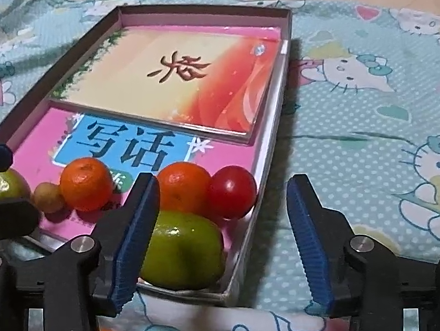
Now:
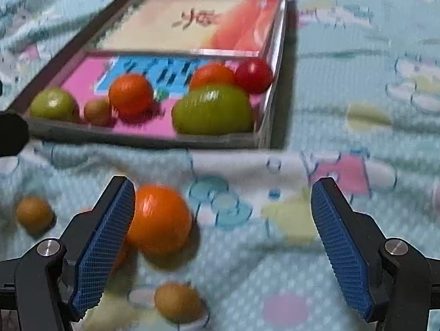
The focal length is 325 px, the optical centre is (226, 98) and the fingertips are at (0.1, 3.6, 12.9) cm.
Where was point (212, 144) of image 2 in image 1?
[171, 294]
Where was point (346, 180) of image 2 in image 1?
out of view
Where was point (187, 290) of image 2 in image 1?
out of view
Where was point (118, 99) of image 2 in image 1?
[70, 195]
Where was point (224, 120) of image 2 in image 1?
[187, 271]
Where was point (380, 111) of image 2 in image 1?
[387, 239]
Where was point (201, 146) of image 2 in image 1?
[157, 293]
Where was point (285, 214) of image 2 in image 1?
out of view
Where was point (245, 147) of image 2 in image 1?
[210, 303]
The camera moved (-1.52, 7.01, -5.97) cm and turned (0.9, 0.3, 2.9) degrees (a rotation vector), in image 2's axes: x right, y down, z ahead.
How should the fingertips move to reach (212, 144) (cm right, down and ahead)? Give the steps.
In image 1: (171, 294)
Lens distortion: too large to triangulate
Estimated depth ≈ 19.3 cm
Right of the camera = (x - centre x) × depth / focal length = (212 - 226) × 19.3 / 325 = -0.8 cm
Down from the camera = (y - centre y) × depth / focal length = (144 - 98) × 19.3 / 325 = 2.7 cm
From the fingertips = (right, down, depth) - fingertips = (-0.8, 2.7, 19.3) - (0.1, 3.6, 12.9) = (-0.9, -0.9, 6.4) cm
If I closed now, would that point be between the fingertips? no
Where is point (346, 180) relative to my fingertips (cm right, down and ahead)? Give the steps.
In image 1: out of view, so can't triangulate
Estimated depth ≈ 16.8 cm
Right of the camera ≈ 6.7 cm
Down from the camera ≈ 4.6 cm
From the fingertips = (right, down, depth) - fingertips = (6.7, 4.6, 16.8) - (0.1, 3.6, 12.9) = (6.6, 1.0, 3.9) cm
If I closed now, would that point be between the fingertips? no
